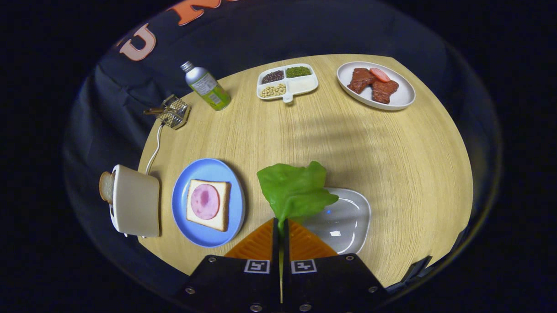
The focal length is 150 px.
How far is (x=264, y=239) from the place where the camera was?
0.322ft

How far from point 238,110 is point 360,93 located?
0.305m

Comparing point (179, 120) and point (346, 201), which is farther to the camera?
point (179, 120)

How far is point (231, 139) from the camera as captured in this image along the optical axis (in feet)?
1.098

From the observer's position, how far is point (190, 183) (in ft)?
0.911

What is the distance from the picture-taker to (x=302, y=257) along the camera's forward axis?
0.074m

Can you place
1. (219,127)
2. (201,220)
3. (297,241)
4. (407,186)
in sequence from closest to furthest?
1. (297,241)
2. (407,186)
3. (201,220)
4. (219,127)

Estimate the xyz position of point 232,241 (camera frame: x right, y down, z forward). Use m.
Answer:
(-0.088, 0.184, 0.230)

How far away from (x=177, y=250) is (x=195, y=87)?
48.7 centimetres

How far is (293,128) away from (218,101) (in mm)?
237

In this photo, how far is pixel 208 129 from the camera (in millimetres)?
380

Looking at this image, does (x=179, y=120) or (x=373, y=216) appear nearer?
(x=373, y=216)

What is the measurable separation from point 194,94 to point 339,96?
1.904 ft

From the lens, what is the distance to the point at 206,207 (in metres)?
0.243

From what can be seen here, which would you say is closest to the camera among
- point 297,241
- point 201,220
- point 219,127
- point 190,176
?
point 297,241

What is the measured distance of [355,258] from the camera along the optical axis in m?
0.059

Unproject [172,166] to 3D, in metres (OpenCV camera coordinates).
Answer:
(-0.319, 0.032, 0.370)

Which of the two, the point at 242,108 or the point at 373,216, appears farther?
the point at 242,108

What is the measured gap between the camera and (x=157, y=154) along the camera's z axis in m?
0.434

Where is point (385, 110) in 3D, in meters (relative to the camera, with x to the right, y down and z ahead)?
(0.223, -0.113, 0.241)

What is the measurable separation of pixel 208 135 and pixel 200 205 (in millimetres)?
216

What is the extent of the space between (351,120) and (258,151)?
196mm

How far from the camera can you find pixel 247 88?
40.7 centimetres
